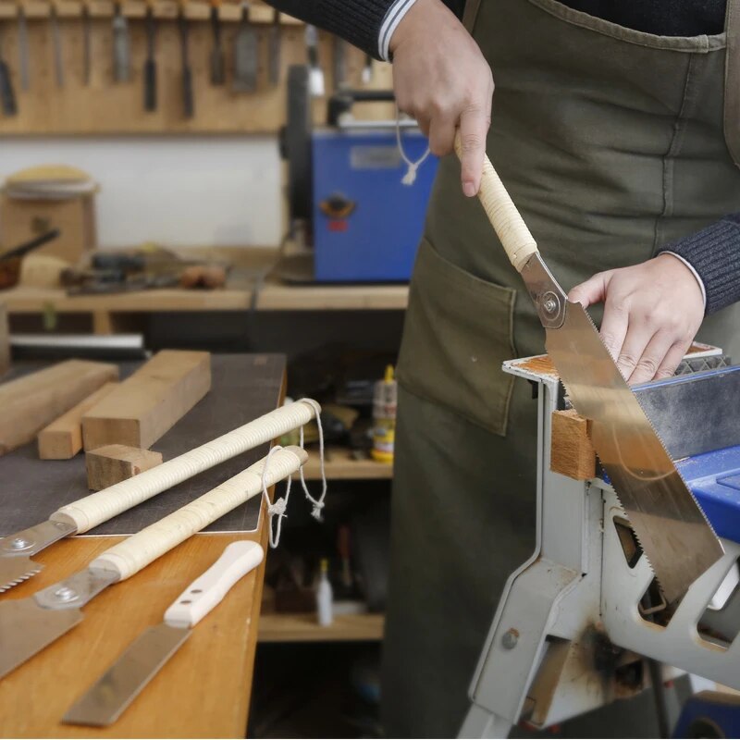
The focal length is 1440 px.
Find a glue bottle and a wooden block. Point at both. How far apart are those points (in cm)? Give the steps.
Glue bottle: at (385, 417), depth: about 281.6 cm
Wooden block: at (149, 400), depth: about 175.4 cm
Difference in the image plane: about 30.4 cm
Depth difference = 281.6 - 175.4 = 106.2 cm
Straight-line distance = sqrt(difference in the image plane^2 + depth difference^2) = sqrt(30.4^2 + 106.2^2) = 110.5 cm
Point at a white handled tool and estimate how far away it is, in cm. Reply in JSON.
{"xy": [162, 638], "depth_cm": 128.8}
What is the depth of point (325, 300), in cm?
282.2
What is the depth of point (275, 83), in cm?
333.4
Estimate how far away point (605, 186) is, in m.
1.879
